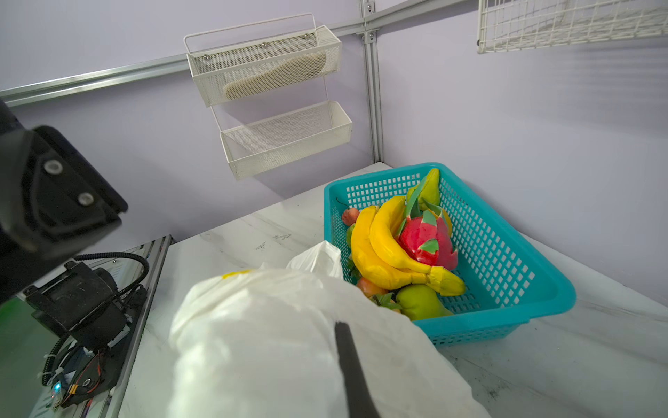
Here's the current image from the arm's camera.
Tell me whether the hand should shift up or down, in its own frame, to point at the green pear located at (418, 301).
down

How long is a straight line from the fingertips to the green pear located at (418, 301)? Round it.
~24 cm

